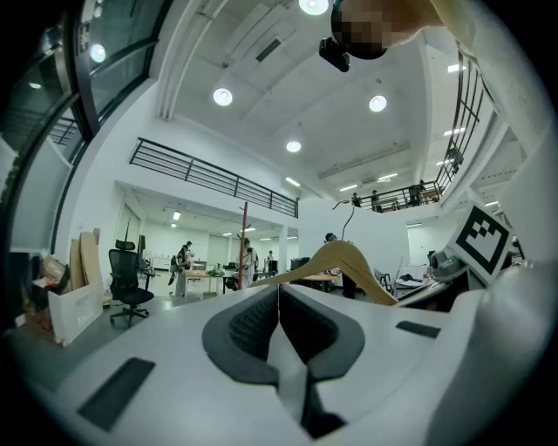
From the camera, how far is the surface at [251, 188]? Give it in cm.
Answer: 489.3 cm
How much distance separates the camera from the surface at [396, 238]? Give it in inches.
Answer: 150.8 in
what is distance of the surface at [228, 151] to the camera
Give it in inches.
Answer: 181.8 in
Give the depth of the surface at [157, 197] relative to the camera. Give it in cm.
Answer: 312.4 cm
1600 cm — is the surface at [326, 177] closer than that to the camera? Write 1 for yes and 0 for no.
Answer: 1
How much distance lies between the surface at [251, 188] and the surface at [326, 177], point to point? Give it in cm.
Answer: 446.9 cm
